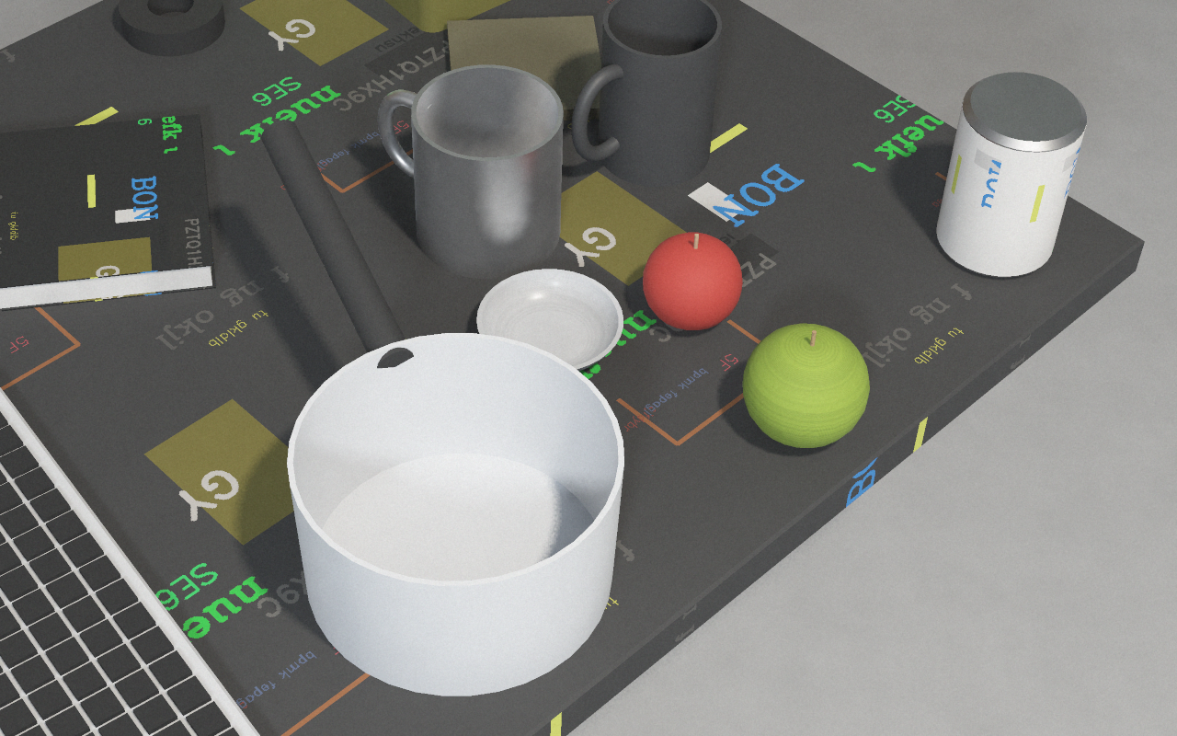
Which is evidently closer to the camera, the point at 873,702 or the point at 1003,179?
the point at 1003,179

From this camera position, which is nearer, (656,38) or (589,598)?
(589,598)

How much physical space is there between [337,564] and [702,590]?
0.210 metres

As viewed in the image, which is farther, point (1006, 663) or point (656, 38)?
point (1006, 663)

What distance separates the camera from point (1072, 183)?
227.2 centimetres

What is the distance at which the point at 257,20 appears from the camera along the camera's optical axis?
55.49 inches

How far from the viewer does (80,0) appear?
2458mm

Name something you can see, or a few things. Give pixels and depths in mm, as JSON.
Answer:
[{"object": "pot", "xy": [446, 487], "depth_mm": 1111}, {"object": "can", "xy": [1010, 174], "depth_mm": 1183}]

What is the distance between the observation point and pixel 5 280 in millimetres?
1192

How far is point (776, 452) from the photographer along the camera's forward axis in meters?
1.141

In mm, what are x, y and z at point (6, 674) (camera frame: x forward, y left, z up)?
(1004, 293, -154)

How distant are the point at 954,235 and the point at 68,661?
59.0 cm

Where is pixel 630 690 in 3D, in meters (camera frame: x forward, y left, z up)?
(1.774, -0.037, -0.287)

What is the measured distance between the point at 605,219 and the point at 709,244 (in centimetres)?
11.3

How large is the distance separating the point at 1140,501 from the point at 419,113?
3.333 ft

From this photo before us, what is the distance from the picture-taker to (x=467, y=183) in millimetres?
1179

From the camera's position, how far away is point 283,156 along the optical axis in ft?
3.692

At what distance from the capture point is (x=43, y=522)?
107.2 cm
